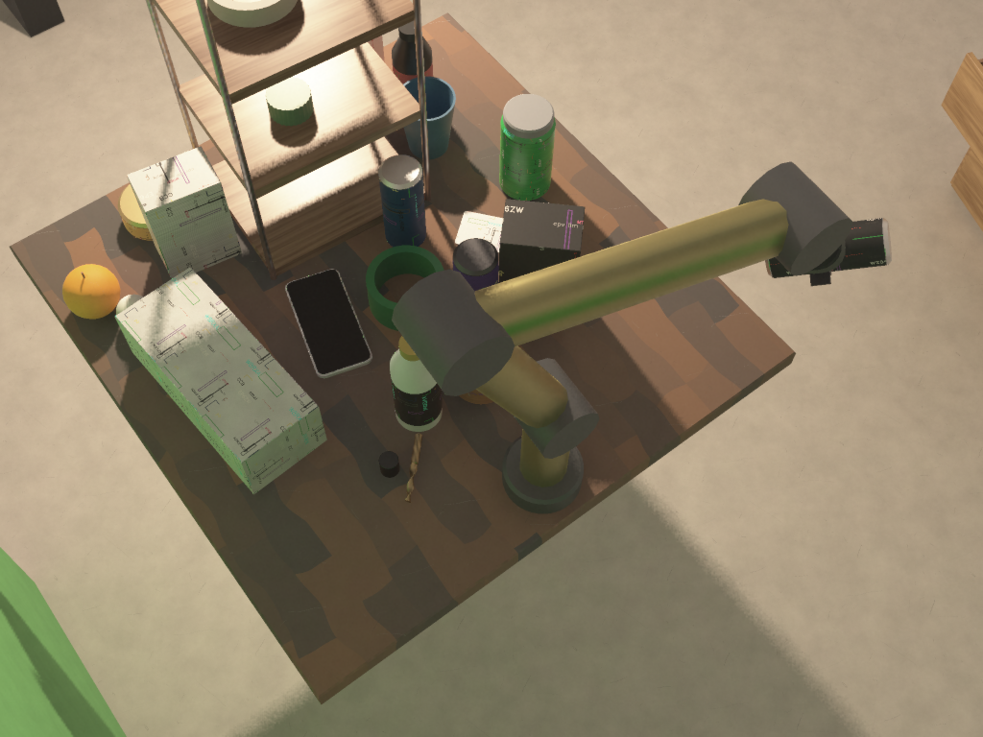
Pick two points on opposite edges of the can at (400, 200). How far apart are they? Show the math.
Physical size ≈ 5.1 cm
Endpoints: (381, 202), (423, 199)
Apparent size = sqrt((423 - 381)^2 + (202 - 199)^2) = 42 px
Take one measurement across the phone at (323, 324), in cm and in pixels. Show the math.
Physical size ≈ 6.9 cm
Endpoints: (301, 333), (354, 313)
Apparent size = sqrt((354 - 301)^2 + (333 - 313)^2) = 57 px
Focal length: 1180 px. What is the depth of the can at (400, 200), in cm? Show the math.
Distance from the camera = focal length * physical size / apparent size = 1180 * 5.1 / 42 = 143.3 cm
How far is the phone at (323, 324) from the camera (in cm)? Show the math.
Distance from the camera = focal length * physical size / apparent size = 1180 * 6.9 / 57 = 142.8 cm
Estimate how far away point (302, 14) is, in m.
1.27
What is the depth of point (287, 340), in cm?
145.3
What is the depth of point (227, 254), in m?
1.50
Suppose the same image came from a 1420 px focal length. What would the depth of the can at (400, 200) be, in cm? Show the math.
Distance from the camera = focal length * physical size / apparent size = 1420 * 5.1 / 42 = 172.4 cm
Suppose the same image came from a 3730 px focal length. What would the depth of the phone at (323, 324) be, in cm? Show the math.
Distance from the camera = focal length * physical size / apparent size = 3730 * 6.9 / 57 = 451.5 cm
